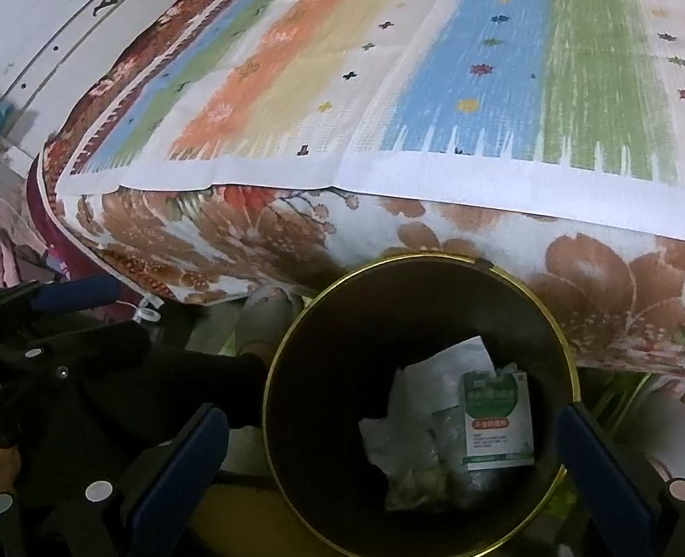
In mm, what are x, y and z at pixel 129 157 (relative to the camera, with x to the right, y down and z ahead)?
(-327, -184, 539)

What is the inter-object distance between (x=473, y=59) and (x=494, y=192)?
167mm

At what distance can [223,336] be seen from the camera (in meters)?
1.04

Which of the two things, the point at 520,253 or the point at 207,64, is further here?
the point at 207,64

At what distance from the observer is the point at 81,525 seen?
5.6 centimetres

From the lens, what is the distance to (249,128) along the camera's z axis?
42.6 cm

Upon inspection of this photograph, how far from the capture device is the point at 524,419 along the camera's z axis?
35.7 cm

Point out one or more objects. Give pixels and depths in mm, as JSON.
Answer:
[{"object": "bin", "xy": [418, 439], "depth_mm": 417}]

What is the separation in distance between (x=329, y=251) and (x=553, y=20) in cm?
34.7

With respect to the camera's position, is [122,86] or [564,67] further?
[122,86]

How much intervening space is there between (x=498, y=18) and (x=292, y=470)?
19.73 inches

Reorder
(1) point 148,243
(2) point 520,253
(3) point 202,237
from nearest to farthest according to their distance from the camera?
(2) point 520,253, (3) point 202,237, (1) point 148,243

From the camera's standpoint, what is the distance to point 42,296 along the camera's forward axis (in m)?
0.19

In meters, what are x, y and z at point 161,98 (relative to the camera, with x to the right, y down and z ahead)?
(-0.324, -0.313, 0.611)

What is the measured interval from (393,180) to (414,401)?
0.828 feet

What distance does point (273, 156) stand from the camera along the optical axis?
1.243 ft

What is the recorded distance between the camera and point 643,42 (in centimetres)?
27.1

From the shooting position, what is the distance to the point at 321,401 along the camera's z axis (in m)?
0.39
